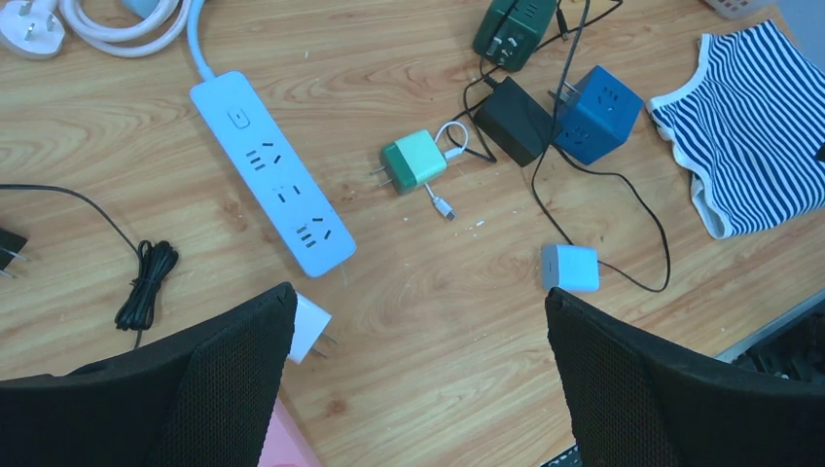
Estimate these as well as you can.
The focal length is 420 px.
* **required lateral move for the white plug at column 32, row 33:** left
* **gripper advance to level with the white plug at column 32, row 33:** 21.8 cm
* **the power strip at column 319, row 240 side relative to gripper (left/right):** left
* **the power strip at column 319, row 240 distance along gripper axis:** 11.8 cm
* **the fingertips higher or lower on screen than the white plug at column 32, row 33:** lower
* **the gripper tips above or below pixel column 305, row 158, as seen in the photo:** below
